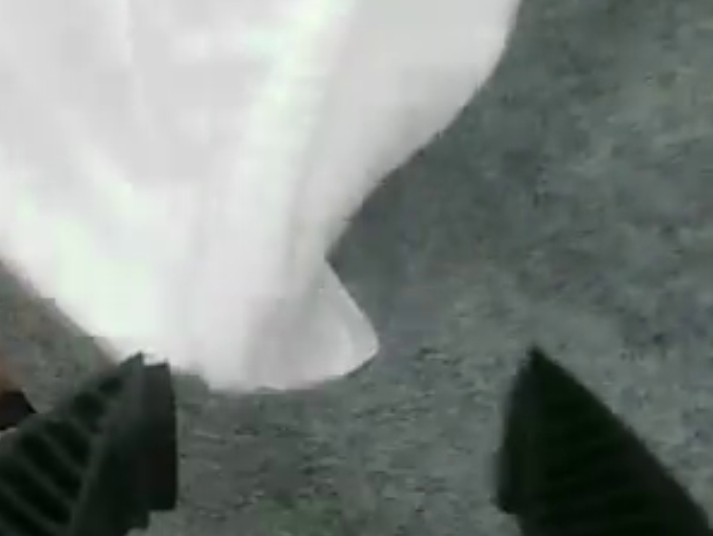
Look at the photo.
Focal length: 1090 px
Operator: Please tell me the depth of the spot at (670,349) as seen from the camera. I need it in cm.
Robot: I'd say 19.9 cm.
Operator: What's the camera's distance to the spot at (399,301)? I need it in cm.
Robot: It's 19.7 cm away.
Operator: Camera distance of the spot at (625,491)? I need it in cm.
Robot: The depth is 10.5 cm.
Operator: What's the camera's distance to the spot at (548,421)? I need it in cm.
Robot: Estimated at 11.6 cm.
